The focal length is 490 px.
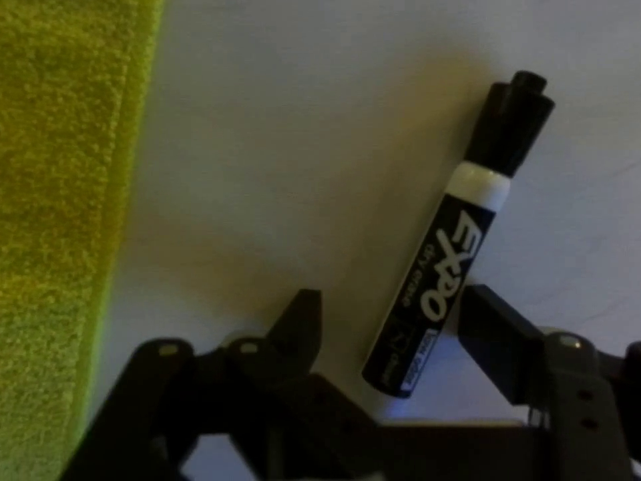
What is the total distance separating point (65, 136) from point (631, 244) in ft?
0.61

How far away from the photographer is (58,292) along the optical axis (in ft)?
0.49

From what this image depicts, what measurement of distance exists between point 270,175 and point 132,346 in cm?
7.3

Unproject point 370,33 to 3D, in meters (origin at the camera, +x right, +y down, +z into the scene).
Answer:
(0.014, -0.060, 0.143)

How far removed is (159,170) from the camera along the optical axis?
0.15 metres

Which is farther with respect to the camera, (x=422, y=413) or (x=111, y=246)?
(x=422, y=413)

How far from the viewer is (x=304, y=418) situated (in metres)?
0.09

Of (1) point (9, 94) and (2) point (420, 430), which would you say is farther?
(1) point (9, 94)

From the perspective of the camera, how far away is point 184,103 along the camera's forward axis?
14.1 cm

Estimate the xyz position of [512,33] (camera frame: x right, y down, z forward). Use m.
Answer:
(0.057, -0.061, 0.148)

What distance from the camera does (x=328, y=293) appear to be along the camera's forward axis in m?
0.17

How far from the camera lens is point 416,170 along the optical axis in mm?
157

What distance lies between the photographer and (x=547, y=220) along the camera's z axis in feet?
0.55

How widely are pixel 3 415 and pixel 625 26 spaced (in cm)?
23.4

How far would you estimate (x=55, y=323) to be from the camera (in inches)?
6.04

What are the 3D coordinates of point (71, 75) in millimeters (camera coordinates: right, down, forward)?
(-69, -46, 134)

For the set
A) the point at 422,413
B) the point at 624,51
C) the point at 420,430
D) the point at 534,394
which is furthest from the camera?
the point at 422,413

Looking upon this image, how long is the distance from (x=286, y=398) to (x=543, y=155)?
118 mm

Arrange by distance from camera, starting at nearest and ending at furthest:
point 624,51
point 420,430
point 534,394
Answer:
point 420,430 → point 534,394 → point 624,51

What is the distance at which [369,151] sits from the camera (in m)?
0.15

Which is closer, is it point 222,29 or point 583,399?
point 583,399

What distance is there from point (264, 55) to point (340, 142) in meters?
0.03

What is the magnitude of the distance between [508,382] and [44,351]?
14.7 centimetres
